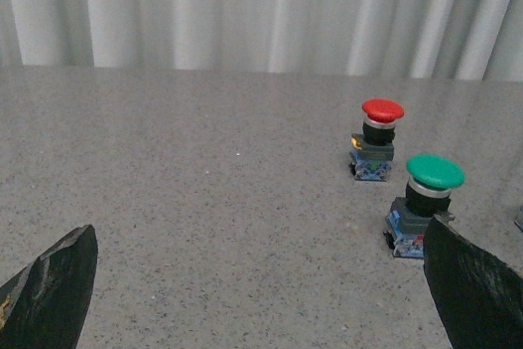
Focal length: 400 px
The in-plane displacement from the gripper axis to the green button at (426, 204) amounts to 0.139 m to the right and 0.103 m down.
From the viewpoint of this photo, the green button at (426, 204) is 0.278 m away.
